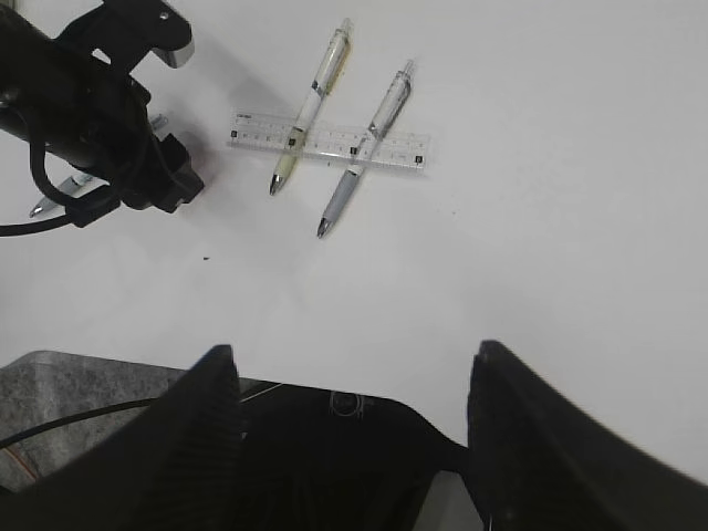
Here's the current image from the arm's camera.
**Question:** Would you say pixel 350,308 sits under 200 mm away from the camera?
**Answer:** Nope

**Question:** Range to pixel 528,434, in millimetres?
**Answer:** 85 mm

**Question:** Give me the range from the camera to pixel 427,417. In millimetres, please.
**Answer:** 378 mm

